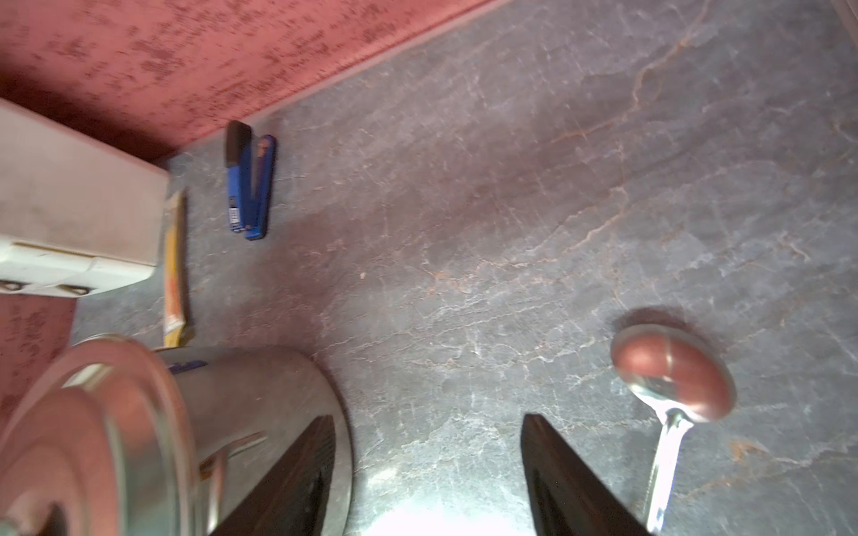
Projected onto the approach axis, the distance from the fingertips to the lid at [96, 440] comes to 4.7 cm.
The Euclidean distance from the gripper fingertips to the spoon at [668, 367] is 20.4 cm.
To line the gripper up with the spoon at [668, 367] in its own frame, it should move 16.9 cm right and 6.6 cm down.
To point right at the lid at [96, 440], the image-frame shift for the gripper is down.
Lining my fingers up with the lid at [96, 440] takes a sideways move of 18.8 cm left.
